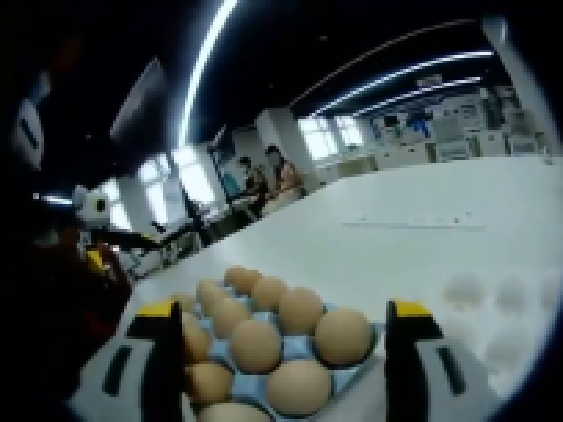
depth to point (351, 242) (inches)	12.0
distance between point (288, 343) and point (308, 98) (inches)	204.1
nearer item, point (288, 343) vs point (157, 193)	point (288, 343)
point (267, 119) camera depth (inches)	156.8
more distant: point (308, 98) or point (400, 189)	point (308, 98)
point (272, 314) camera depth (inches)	6.0
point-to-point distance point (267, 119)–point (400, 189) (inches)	168.2
